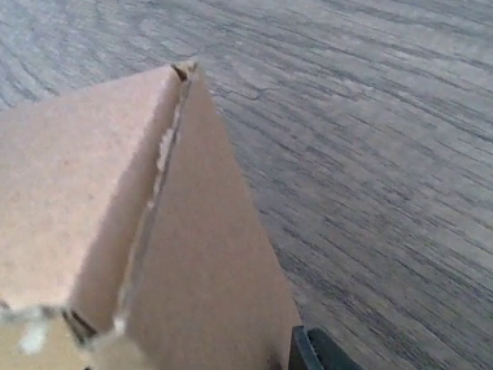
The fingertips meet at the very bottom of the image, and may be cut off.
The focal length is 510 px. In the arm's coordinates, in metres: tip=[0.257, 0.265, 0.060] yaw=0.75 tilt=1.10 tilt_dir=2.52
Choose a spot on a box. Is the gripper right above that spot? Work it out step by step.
Box: pixel (17, 248)
Where the gripper would land: (221, 359)
Error right in the image ~ -0.003 m
Error up in the image ~ -0.002 m
Image right, in the arm's axes = (cos(yaw), sin(yaw)) = (cos(0.75), sin(0.75)) = (0.732, 0.682)
Image up, in the arm's axes = (-sin(yaw), cos(yaw)) = (-0.682, 0.732)
Move = error right * image right + error up * image up = -0.003 * (0.732, 0.682) + (-0.002) * (-0.682, 0.732) = (-0.001, -0.004) m
New position = tip + move = (0.257, 0.265) + (-0.001, -0.004) = (0.256, 0.261) m
Length of the move = sqrt((-0.001)**2 + (-0.004)**2) = 0.004 m
Lined up (within 0.02 m)? 0.004 < 0.02, so yes
